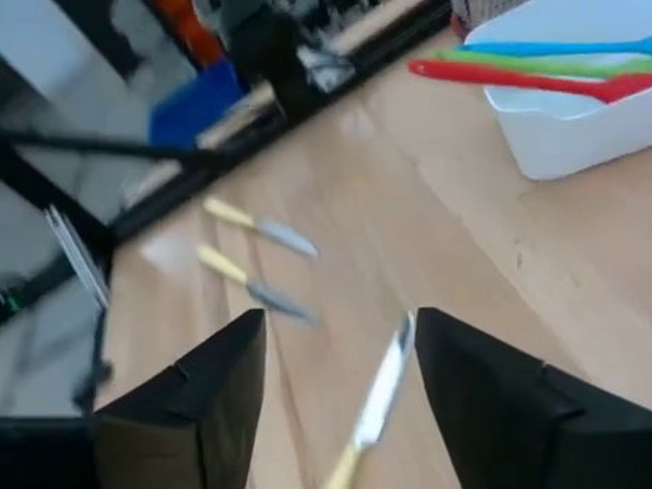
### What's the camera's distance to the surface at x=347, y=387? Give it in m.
0.345 meters

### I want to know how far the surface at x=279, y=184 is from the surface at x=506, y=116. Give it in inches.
11.7 inches

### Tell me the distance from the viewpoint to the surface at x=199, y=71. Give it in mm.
2541 millimeters

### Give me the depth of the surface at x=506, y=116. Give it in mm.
341 millimeters

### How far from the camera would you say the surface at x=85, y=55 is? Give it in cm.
424.5 centimeters

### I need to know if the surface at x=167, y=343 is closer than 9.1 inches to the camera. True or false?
false

